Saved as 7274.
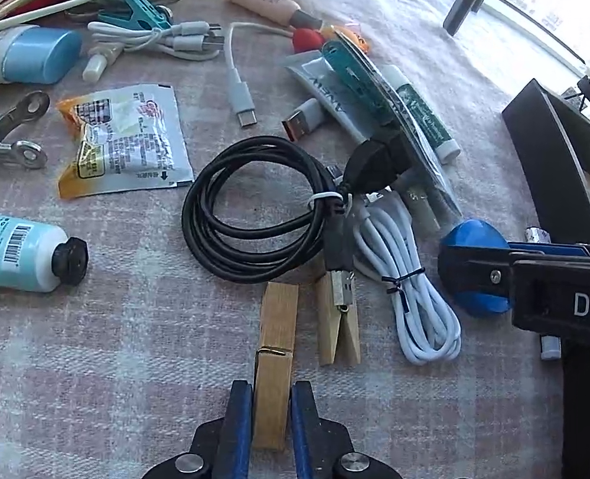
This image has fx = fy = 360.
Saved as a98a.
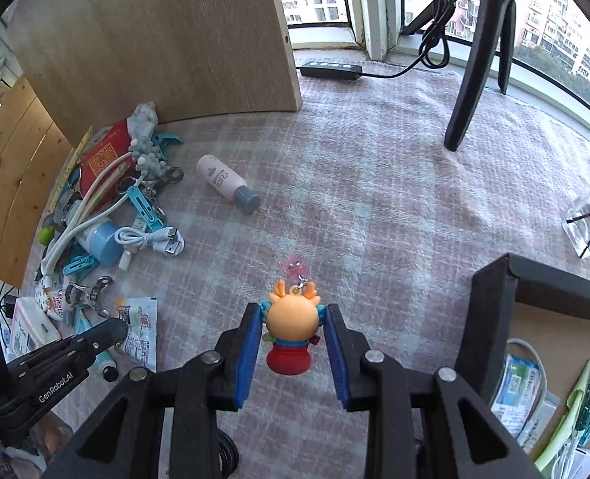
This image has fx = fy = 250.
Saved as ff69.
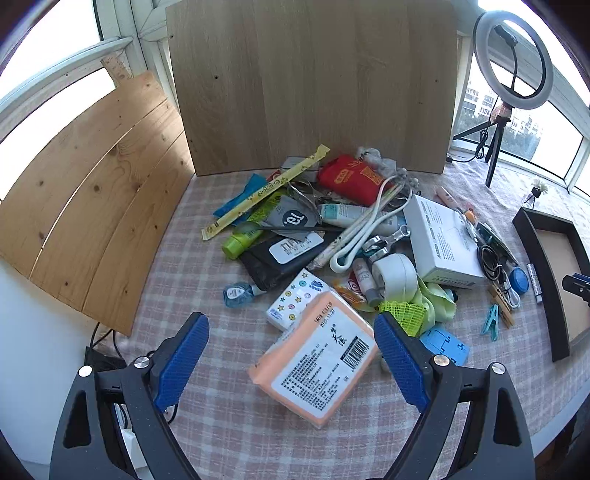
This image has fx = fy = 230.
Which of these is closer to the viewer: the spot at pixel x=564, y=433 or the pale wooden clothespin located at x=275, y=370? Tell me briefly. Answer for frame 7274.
The pale wooden clothespin located at x=275, y=370 is closer.
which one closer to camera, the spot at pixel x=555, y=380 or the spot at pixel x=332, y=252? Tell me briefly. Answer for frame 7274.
Closer: the spot at pixel x=332, y=252
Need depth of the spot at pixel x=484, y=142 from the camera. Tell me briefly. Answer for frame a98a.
Roughly 6.4 inches from the viewpoint.
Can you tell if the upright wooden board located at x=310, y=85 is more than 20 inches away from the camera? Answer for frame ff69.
No
